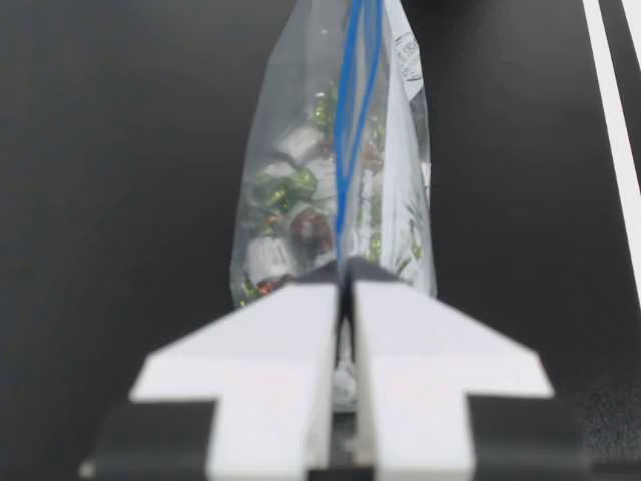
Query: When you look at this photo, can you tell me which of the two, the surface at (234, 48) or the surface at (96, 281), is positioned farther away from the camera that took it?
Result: the surface at (234, 48)
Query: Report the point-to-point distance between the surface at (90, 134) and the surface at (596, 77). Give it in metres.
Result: ~0.27 meters
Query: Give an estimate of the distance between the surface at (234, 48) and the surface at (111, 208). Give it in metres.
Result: ~0.12 meters
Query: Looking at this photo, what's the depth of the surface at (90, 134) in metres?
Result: ~0.29 meters
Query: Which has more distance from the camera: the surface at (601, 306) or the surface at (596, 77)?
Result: the surface at (596, 77)
